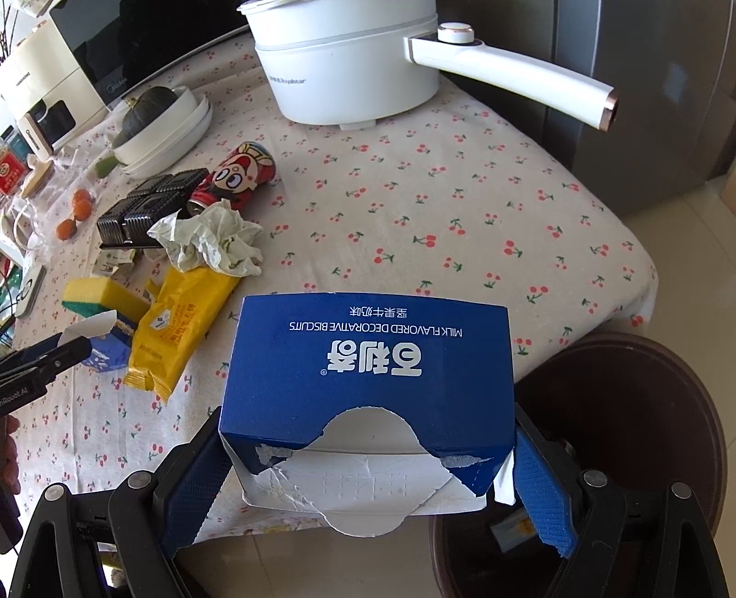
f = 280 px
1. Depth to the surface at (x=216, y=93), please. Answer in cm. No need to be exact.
Roughly 44 cm.
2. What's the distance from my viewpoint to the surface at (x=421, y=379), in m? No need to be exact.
Roughly 0.09 m.
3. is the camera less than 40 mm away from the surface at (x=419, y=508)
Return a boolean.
False
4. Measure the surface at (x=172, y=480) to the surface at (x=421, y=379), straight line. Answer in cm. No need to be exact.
Roughly 7 cm.
